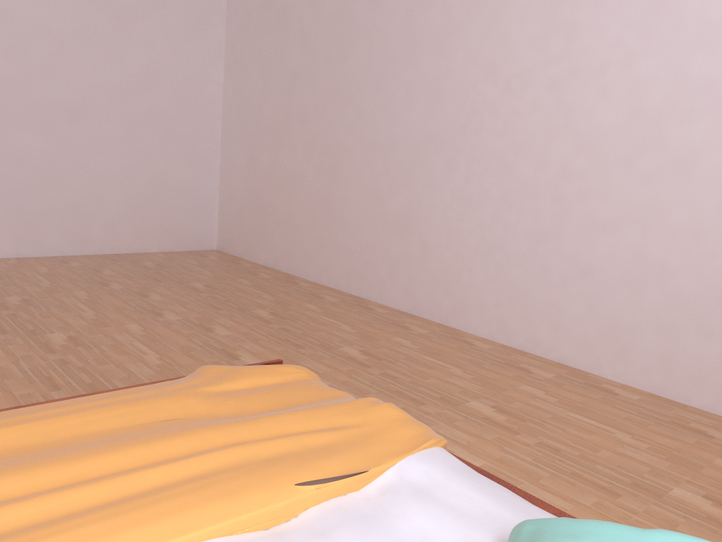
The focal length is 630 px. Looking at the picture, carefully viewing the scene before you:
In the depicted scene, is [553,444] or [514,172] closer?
[553,444]

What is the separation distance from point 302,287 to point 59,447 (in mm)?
3243

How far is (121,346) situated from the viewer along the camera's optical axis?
2.89 m

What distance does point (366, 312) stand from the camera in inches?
154

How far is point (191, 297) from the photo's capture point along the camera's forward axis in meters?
3.92

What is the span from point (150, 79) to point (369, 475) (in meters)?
4.66

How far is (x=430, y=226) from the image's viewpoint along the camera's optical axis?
12.5 ft

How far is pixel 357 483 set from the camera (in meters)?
1.25

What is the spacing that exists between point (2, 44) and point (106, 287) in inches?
76.6

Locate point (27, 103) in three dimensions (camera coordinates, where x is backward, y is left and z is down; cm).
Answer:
(-455, 243, -122)

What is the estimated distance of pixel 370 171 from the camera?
13.7 feet

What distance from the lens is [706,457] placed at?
7.30 feet

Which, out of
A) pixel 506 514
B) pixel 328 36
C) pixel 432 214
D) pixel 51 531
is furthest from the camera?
pixel 328 36

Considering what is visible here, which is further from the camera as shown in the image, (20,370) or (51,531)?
(20,370)

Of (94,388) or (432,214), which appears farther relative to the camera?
(432,214)

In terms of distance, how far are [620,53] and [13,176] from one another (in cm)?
412

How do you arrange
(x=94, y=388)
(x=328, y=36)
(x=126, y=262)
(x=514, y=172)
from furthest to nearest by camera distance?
1. (x=126, y=262)
2. (x=328, y=36)
3. (x=514, y=172)
4. (x=94, y=388)

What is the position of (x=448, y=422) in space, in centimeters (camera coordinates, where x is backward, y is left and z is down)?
(-234, -33, 57)

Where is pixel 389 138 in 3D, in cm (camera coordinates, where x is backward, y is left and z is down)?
(-403, -18, -85)

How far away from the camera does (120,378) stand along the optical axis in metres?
2.50

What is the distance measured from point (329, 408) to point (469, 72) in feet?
8.46

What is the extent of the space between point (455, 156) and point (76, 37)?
308cm

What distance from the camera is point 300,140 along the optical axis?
4739 millimetres
